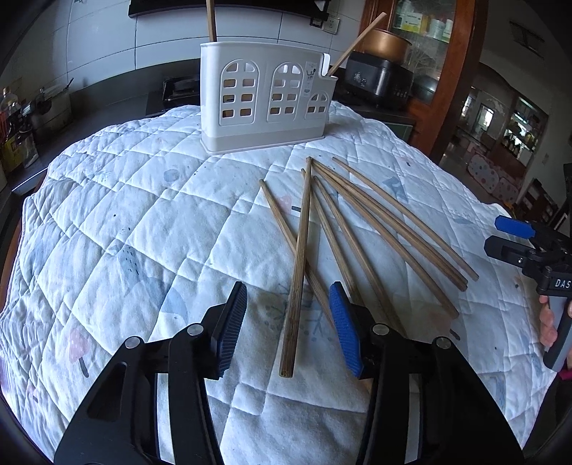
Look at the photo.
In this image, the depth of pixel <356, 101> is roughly 76.9 centimeters.
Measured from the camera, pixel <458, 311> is 14.6 centimeters away.
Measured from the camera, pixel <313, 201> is 21.3 centimeters away.
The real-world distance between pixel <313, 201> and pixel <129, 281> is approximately 17.6 centimeters.
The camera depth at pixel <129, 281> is 12.6 centimeters.
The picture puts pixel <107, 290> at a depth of 11.7 centimeters.
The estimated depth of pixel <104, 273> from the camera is 12.5 centimeters.
